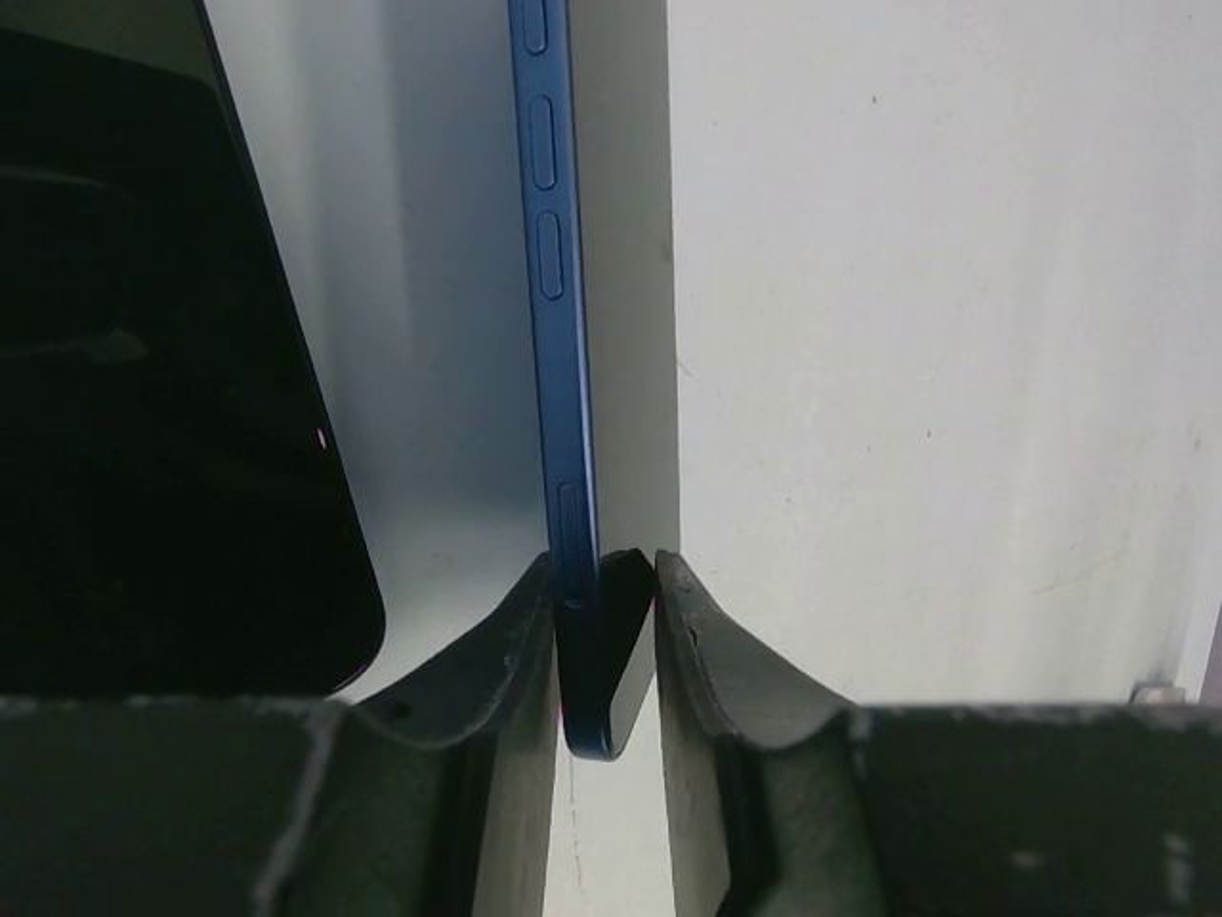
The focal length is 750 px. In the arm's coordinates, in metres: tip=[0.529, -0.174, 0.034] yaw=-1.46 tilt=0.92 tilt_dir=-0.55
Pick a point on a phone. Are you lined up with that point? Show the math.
Phone: at (554, 287)
Where the gripper would land if it went straight down: (542, 527)
Error right in the image ≈ -0.029 m
Error up in the image ≈ 0.050 m
Image right, in the arm's axes = (cos(yaw), sin(yaw)) = (cos(-1.46), sin(-1.46)) = (0.111, -0.994)
Image up, in the arm's axes = (-sin(yaw), cos(yaw)) = (0.994, 0.111)
Move = error right × image right + error up × image up = -0.029 × (0.111, -0.994) + 0.050 × (0.994, 0.111) = (0.046, 0.034) m
New position = tip + move = (0.529, -0.174) + (0.046, 0.034) = (0.575, -0.140) m
Length of the move = √(0.046² + 0.034²) = 0.057 m
Lined up (within 0.02 m)? 0.057 ≥ 0.02, so no
